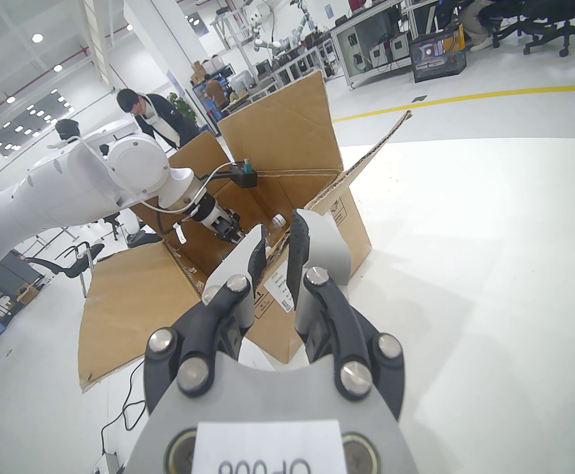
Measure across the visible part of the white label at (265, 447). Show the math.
True size ≈ 3.3 cm
Edges: (194, 447), (342, 447)
Size in pixels = 342 − 194 = 148 px
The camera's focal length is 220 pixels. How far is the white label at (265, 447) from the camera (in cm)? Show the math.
Depth = focal length × true size / size in pixels = 220 × 3.3 / 148 = 4.9 cm
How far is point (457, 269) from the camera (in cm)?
28.3
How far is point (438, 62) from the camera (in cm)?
217.0
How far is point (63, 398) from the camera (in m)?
1.53
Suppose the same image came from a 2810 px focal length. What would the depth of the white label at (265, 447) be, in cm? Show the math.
Depth = focal length × true size / size in pixels = 2810 × 3.3 / 148 = 62.7 cm
